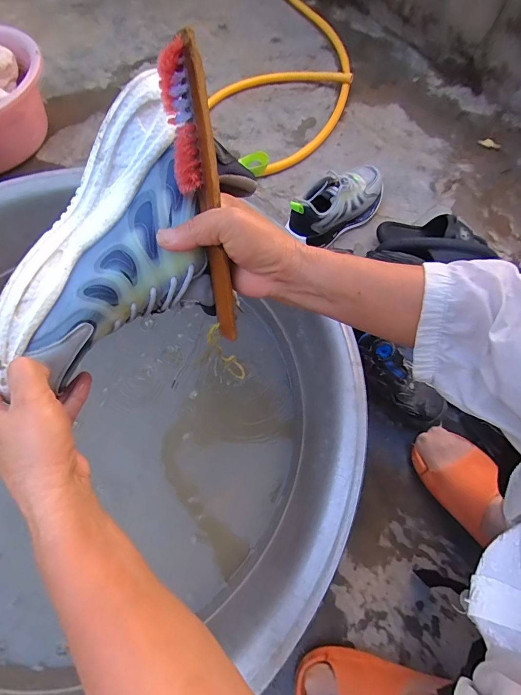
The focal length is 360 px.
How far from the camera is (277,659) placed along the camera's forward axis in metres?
0.32

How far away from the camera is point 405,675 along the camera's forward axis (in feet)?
1.48

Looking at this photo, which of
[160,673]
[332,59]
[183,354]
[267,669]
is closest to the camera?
[160,673]

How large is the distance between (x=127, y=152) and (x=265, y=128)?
0.83 m

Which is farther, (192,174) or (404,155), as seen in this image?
(404,155)

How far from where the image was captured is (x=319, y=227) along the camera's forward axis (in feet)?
2.41

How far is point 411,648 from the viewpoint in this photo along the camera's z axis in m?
0.49

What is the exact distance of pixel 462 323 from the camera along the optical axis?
0.29 metres

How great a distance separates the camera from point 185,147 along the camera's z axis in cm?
23.8

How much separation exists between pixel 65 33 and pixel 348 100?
97.2 cm

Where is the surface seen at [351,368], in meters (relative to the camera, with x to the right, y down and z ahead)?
(0.109, 0.025, 0.431)

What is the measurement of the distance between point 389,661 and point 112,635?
0.46m

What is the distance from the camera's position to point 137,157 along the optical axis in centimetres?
27.2

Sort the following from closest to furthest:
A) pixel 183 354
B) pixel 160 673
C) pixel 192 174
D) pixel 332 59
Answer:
pixel 160 673 → pixel 192 174 → pixel 183 354 → pixel 332 59

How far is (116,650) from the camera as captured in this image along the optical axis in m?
0.19

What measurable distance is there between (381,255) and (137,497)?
57.2 centimetres

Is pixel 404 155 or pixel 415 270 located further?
pixel 404 155

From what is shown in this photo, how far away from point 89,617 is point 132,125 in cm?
32.1

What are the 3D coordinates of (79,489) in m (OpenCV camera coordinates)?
(-0.118, 0.092, 0.234)

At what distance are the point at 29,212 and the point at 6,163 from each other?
0.41 meters

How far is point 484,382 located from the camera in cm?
29.2

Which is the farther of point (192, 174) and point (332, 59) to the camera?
point (332, 59)

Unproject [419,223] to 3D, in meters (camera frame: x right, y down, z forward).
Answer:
(0.371, -0.289, 0.836)
